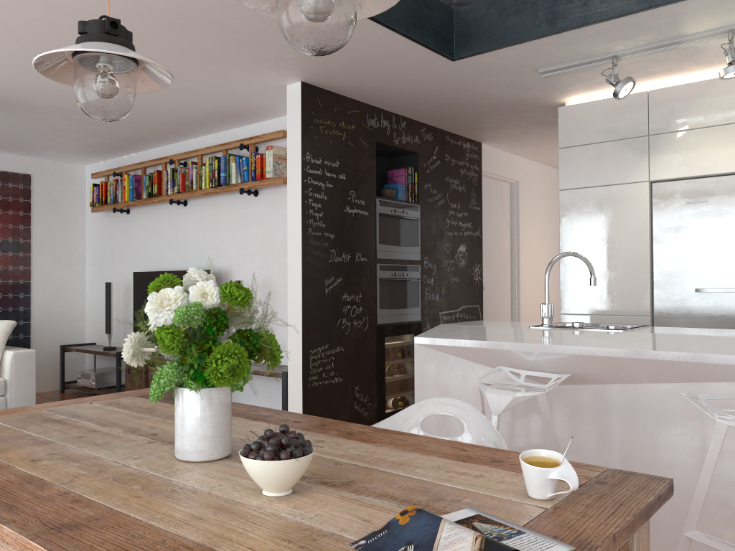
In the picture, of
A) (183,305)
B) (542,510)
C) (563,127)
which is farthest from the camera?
(563,127)

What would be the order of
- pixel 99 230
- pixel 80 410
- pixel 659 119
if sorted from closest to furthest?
pixel 80 410, pixel 659 119, pixel 99 230

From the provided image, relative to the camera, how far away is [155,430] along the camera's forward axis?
1761 mm

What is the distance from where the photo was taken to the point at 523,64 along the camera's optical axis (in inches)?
157

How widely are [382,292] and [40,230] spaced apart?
13.6ft

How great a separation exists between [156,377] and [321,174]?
3.13 meters

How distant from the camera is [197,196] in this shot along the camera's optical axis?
18.6ft

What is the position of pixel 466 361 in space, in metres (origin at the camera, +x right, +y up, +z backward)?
(0.47, -0.41, -3.06)

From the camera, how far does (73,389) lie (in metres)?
6.65

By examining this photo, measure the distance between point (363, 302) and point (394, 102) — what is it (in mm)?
1524

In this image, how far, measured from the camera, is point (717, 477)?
2.38m

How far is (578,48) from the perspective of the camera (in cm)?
372

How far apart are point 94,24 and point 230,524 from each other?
1.42 metres

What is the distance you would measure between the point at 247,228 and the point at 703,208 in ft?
11.4

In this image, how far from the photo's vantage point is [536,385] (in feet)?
8.94

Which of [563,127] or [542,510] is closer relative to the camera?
[542,510]

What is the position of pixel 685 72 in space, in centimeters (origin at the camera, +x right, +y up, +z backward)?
(207, 132, -415)

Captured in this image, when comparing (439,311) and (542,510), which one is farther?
(439,311)

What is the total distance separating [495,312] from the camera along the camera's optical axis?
6.56 m

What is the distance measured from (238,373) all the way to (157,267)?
5.22m

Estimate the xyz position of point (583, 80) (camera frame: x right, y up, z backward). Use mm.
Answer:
(1459, 1318, -4306)

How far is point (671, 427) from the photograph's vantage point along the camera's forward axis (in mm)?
2496

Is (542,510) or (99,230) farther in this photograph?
(99,230)
